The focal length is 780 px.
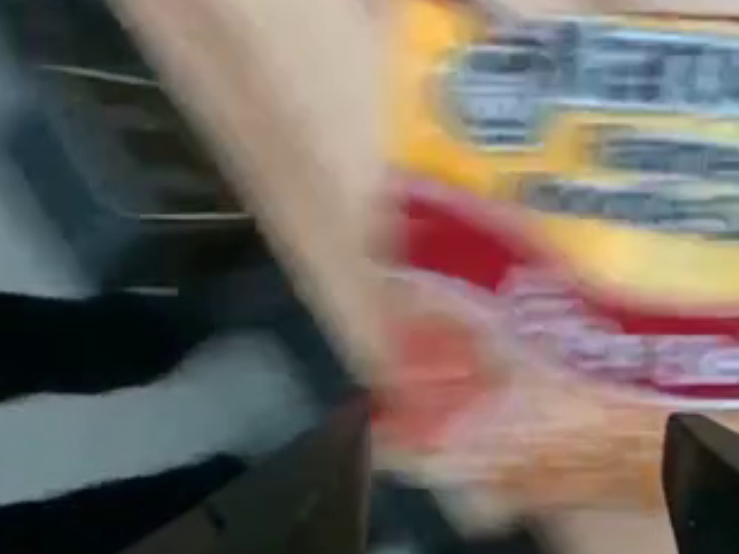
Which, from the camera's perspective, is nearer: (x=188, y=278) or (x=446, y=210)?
(x=446, y=210)

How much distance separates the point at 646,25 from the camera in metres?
0.133

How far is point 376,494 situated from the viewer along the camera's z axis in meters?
0.207

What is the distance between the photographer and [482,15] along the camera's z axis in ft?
0.459

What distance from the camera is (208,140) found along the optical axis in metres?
0.217

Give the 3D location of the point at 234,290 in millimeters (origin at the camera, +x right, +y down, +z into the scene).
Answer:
(-36, 4, 219)

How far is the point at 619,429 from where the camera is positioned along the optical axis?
0.143 meters

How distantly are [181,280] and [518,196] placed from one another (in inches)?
3.64

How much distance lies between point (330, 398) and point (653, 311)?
10.3cm

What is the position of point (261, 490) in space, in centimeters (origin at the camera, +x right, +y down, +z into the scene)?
(-1.1, 2.1, 7.9)

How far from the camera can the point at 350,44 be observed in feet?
0.674

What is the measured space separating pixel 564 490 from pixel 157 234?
0.103m

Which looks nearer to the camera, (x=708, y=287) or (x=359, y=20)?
(x=708, y=287)

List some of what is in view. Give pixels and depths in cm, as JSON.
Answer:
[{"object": "packet", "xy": [737, 234], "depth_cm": 12.8}]

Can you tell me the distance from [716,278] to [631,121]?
0.031 m

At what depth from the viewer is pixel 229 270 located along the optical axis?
0.698ft

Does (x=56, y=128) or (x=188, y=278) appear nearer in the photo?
(x=56, y=128)

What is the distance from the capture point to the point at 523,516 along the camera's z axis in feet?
0.638
